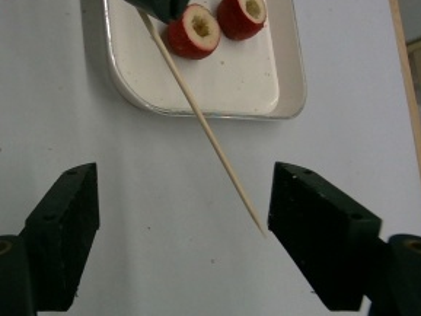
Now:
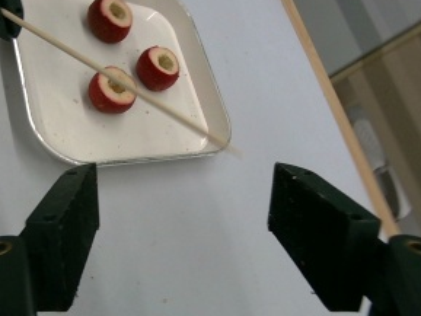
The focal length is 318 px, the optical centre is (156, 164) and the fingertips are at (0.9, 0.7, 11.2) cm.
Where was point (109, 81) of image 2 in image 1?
[193, 20]
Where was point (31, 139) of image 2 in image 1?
[104, 73]
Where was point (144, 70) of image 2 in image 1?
[229, 14]
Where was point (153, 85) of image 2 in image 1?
[234, 32]
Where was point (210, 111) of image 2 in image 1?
[285, 71]
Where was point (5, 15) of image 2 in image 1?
out of view
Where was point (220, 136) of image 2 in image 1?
[291, 101]
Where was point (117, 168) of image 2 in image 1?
[186, 119]
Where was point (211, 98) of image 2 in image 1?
[290, 56]
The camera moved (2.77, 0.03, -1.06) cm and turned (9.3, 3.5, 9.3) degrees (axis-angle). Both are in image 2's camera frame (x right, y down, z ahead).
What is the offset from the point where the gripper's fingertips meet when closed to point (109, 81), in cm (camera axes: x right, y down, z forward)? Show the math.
Match in image 1: (193, 20)
Lens distortion: small
Without the rotation = (193, 20) rotated by (-9.3, -3.5, -9.3) degrees = (154, 76)
Shift in x = 154 − 109 = 45 px
Pixels from centre = 154 − 156 = -2 px
Depth = (focal length × move right − pixels from centre × move ahead) / shift = (318 × 2.77 − (-2) × (-1.06)) / 45 = (880.86 − 2.12) / 45 = 878.74 / 45 = 19.5 cm
Right of the camera = (x − centre x) × depth / focal length = (109 − 156) × 19.5 / 318 = -2.9 cm
Down from the camera = (y − centre y) × depth / focal length = (81 − 164) × 19.5 / 318 = -5.1 cm
Offset = (right, down, depth) − fingertips = (-2.9, -5.1, 19.5) − (0.9, 0.7, 11.2) = (-3.8, -5.8, 8.3) cm
Would closing now pinch that exact spot? no
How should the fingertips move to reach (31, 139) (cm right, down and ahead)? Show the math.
Match in image 1: (104, 73)
Lens distortion: small
Without the rotation = (104, 73) rotated by (-9.3, -3.5, -9.3) degrees = (76, 137)
Shift in x = 76 − 31 = 45 px
Pixels from centre = 76 − 156 = -80 px
Depth = (focal length × move right − pixels from centre × move ahead) / shift = (318 × 2.77 − (-80) × (-1.06)) / 45 = (880.86 − 84.8) / 45 = 796.06 / 45 = 17.7 cm
Right of the camera = (x − centre x) × depth / focal length = (31 − 156) × 17.7 / 318 = -7.0 cm
Down from the camera = (y − centre y) × depth / focal length = (139 − 164) × 17.7 / 318 = -1.4 cm
Offset = (right, down, depth) − fingertips = (-7.0, -1.4, 17.7) − (0.9, 0.7, 11.2) = (-7.9, -2.1, 6.5) cm
Would closing now pinch that exact spot? no
